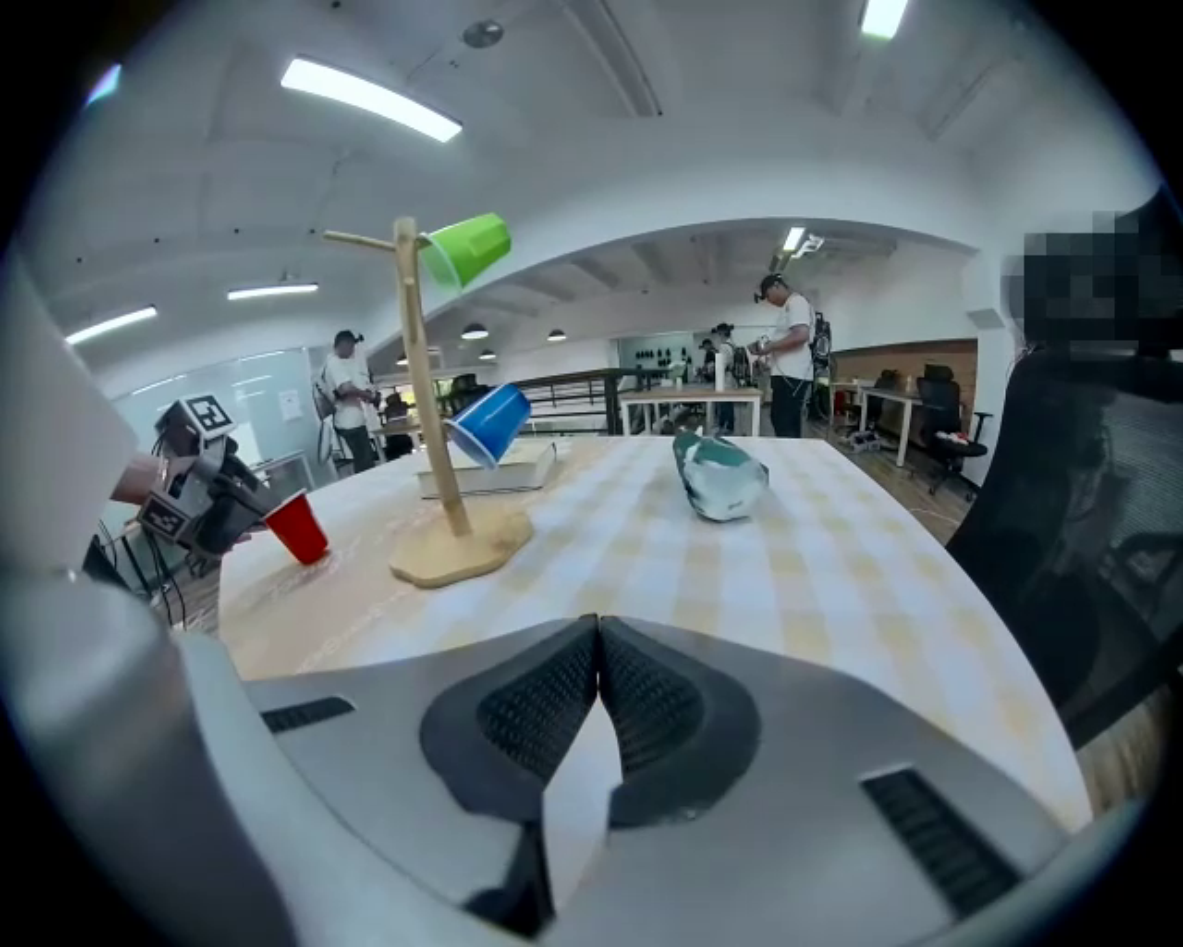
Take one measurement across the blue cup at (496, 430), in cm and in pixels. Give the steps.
Physical size ≈ 5.5 cm
Endpoints: (478, 402), (507, 447)
Apparent size = √((507 − 478)² + (447 − 402)²) = 54 px
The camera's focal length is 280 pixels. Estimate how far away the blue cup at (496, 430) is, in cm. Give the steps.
Depth = focal length × physical size ÷ apparent size = 280 × 5.5 ÷ 54 = 28.5 cm
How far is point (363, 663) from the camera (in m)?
0.137
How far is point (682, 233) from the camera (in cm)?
204.5
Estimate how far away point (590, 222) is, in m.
2.152
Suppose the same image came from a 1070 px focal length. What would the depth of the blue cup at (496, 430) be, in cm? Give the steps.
Depth = focal length × physical size ÷ apparent size = 1070 × 5.5 ÷ 54 = 109.0 cm
